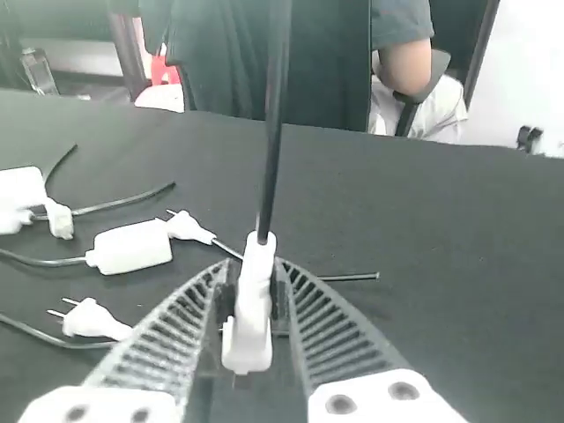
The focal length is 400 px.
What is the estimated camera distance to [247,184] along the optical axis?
338 millimetres

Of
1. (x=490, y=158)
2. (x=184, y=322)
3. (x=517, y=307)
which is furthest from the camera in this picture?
(x=490, y=158)

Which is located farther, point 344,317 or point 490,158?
point 490,158

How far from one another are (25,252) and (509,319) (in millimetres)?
326

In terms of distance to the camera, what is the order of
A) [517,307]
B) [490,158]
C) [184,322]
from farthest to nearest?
[490,158] > [517,307] > [184,322]

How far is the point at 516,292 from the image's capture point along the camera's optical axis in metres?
0.254

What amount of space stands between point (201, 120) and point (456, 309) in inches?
12.25

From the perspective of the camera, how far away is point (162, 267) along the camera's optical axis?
0.270 m

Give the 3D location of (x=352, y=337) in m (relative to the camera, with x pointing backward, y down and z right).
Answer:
(-0.094, 0.030, 0.014)

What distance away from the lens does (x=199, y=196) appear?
327 mm

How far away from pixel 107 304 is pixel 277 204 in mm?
140

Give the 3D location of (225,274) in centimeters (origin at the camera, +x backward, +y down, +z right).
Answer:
(-12.2, 1.9, -2.0)

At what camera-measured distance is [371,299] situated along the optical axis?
9.80 inches

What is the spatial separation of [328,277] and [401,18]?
47.1cm

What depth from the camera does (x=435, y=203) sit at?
1.038 feet

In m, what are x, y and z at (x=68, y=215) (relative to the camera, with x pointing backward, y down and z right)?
(-0.293, 0.002, -0.164)

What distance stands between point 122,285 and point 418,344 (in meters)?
0.186

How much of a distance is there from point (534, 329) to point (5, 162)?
0.456m

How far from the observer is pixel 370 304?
9.69 inches

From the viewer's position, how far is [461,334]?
0.759 feet

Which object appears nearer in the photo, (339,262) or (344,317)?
(344,317)

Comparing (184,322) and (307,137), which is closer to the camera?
(184,322)

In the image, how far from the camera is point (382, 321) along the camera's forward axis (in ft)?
0.778
